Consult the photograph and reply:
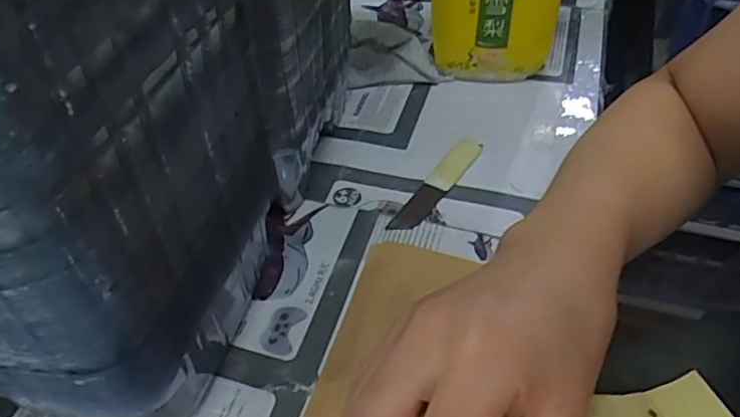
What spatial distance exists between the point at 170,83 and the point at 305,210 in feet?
0.65

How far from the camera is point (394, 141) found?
17.10 inches

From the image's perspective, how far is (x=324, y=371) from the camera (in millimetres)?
299

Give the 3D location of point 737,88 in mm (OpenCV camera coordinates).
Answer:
(192, -62, 310)

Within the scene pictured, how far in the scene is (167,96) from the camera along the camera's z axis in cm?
19.3

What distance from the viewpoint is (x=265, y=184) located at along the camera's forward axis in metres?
0.30

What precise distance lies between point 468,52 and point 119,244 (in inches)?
13.68

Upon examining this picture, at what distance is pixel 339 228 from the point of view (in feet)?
1.22

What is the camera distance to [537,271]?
0.728 feet

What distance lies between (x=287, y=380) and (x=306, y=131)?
0.496ft

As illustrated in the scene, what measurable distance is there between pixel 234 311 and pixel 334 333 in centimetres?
5.9

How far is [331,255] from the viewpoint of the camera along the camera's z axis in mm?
354

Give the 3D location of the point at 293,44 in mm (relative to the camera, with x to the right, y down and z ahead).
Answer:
(-42, -89, 305)

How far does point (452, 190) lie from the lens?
392mm

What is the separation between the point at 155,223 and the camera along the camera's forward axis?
0.662 feet

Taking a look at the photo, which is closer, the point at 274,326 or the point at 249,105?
the point at 249,105

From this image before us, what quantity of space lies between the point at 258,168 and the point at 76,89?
14.5 centimetres

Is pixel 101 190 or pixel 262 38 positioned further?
pixel 262 38

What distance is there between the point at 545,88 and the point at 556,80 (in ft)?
0.04

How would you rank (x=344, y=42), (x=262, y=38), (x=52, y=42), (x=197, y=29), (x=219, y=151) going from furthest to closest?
1. (x=344, y=42)
2. (x=262, y=38)
3. (x=219, y=151)
4. (x=197, y=29)
5. (x=52, y=42)

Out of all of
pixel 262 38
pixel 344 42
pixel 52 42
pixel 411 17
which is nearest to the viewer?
pixel 52 42

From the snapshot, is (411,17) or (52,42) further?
(411,17)

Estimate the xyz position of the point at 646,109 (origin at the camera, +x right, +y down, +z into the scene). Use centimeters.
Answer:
(16.4, -5.9, 35.0)
